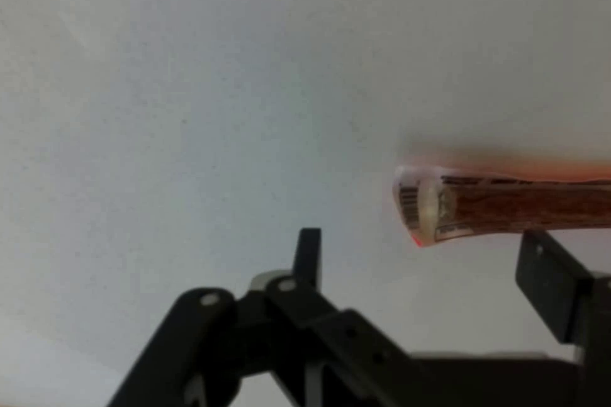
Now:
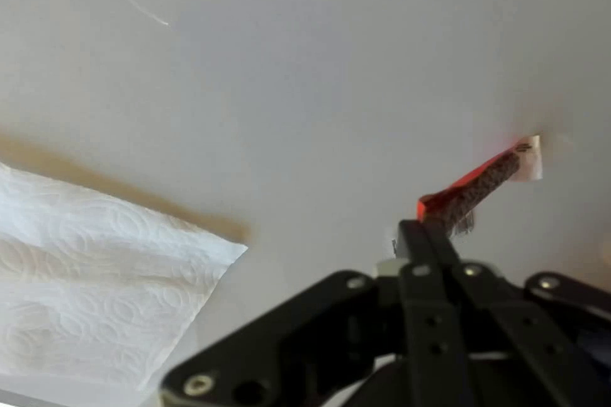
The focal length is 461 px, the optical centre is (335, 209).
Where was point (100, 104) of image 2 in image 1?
[5, 307]
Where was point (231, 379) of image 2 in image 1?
on the gripper
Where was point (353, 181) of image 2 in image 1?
hidden
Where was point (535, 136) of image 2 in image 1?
hidden
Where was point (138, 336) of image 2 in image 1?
out of view
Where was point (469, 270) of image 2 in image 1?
on the gripper
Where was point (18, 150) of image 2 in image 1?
out of view
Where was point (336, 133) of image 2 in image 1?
hidden
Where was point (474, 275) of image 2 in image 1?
on the gripper
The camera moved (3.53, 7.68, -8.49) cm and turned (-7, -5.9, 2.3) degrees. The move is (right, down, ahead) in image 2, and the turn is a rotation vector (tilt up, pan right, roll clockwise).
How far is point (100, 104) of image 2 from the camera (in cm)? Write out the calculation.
In image 1: (5, 307)
Lens distortion: small
Without the rotation = (5, 307) rotated by (7, 5.9, -2.3) degrees = (80, 256)
Shift in y = 256 - 104 = 152 px
Pixels from centre = 256 - 209 = 47 px
Depth = (focal length * move down - pixels from centre * move ahead) / shift = (461 * 7.68 - 47 * (-8.49)) / 152 = (3540.48 - (-399.03)) / 152 = 3939.51 / 152 = 25.9 cm
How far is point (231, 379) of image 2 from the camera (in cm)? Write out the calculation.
In image 1: it moves with the camera, so can't triangulate
Depth ~ 8.8 cm
